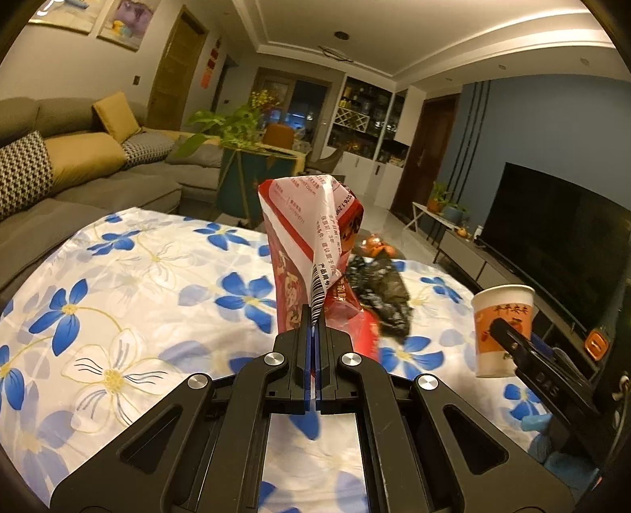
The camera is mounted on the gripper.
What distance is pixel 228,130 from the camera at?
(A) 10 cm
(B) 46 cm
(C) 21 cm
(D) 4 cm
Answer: B
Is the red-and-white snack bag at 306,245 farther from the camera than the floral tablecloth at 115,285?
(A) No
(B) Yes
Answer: A
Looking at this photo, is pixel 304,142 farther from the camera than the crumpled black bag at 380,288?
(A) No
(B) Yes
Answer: B
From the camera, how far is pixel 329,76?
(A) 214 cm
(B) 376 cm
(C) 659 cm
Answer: B
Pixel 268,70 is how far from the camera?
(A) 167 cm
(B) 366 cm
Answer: B
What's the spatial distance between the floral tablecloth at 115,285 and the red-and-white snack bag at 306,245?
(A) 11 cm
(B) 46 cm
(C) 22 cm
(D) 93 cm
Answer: C
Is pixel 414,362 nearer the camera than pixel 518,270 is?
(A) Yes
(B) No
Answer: A
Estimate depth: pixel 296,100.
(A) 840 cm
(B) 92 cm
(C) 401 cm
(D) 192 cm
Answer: C
